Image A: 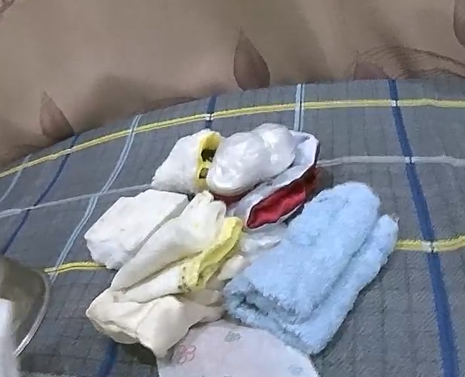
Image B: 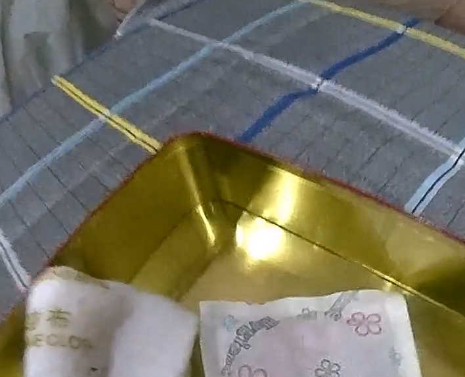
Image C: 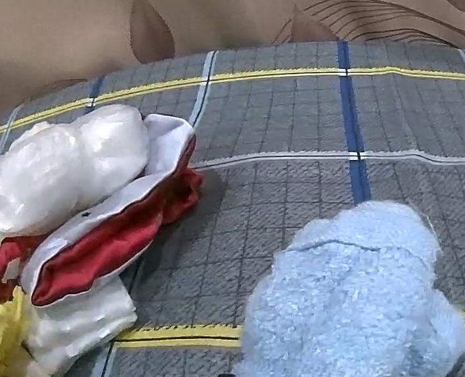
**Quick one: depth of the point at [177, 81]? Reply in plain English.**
I'd estimate 31.8 cm.

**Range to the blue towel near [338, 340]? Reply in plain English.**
Looks like 8.6 cm.

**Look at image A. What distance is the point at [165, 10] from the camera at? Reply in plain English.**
Close to 44.5 cm.

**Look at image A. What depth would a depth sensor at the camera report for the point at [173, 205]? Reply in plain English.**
Close to 31.4 cm.

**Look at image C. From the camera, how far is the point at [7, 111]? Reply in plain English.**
38.2 cm, roughly.

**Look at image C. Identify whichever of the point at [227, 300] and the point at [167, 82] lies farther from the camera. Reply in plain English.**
Looks like the point at [167, 82].

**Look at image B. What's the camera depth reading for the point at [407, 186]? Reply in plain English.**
Roughly 19.3 cm from the viewpoint.

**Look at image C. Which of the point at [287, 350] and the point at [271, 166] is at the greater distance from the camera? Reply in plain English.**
It would be the point at [271, 166].

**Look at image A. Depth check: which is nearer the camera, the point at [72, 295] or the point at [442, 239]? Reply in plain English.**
The nearer one is the point at [442, 239].

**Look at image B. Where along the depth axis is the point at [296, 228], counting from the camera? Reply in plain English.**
Roughly 17.6 cm from the viewpoint.

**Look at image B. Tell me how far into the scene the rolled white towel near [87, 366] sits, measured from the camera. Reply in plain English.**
It's 11.6 cm away.

